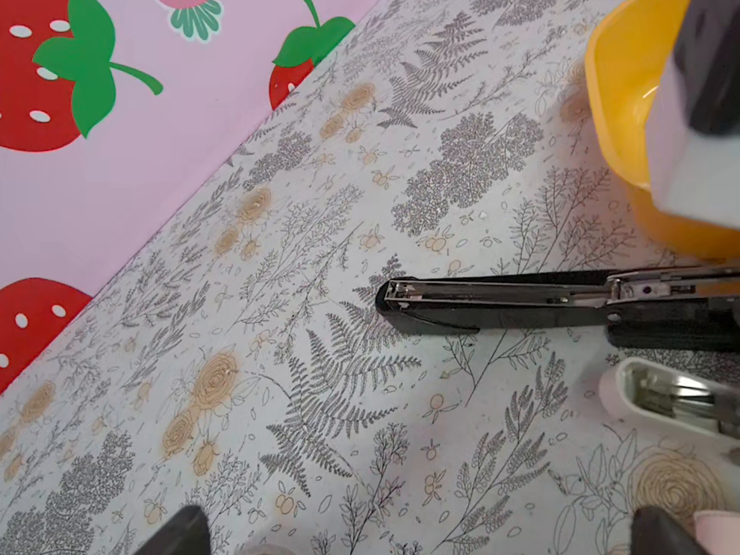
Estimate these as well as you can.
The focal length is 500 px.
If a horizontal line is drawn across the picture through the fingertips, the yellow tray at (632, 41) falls above it.
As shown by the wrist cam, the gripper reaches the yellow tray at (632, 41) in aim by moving up.
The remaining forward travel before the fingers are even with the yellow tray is 0.279m.
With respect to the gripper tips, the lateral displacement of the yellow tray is 0.138m right.
